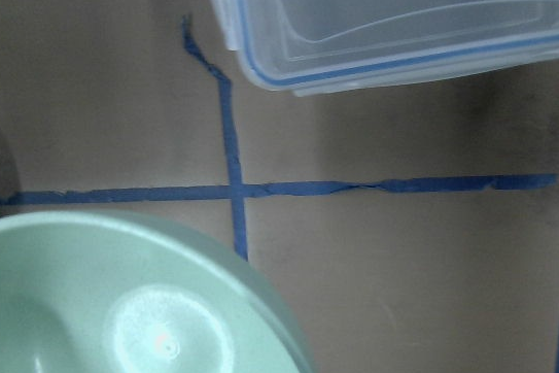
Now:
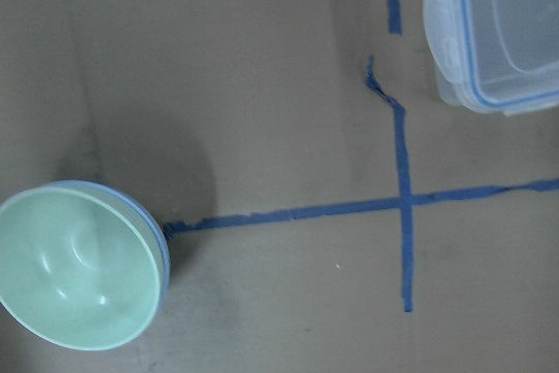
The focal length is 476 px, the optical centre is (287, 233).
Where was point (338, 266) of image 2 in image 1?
hidden
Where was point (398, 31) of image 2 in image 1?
out of view
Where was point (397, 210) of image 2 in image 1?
[228, 201]
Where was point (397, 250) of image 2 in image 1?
[228, 247]
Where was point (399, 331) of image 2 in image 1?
hidden
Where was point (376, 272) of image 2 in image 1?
hidden
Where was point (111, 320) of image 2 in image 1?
out of view
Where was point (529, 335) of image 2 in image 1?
[380, 357]
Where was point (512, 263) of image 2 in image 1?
[359, 273]
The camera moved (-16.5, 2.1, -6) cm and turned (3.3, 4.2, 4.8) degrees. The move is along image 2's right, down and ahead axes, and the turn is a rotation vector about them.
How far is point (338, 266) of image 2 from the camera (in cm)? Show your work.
Same point in image 1: hidden, so can't triangulate
Estimated depth: about 41.9 cm
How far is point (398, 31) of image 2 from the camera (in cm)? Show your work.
Same point in image 1: out of view, so can't triangulate
Estimated depth: about 37.2 cm
